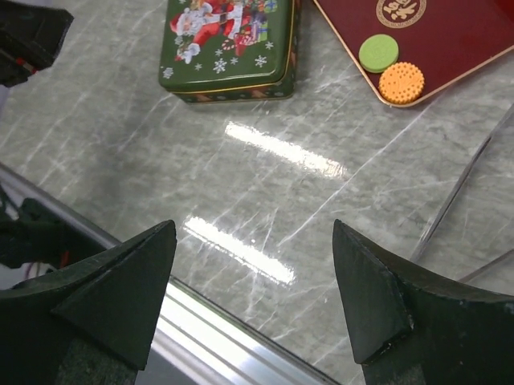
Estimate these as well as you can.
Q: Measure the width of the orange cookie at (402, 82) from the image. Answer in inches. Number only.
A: 1.9
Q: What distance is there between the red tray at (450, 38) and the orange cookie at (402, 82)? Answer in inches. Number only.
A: 3.0
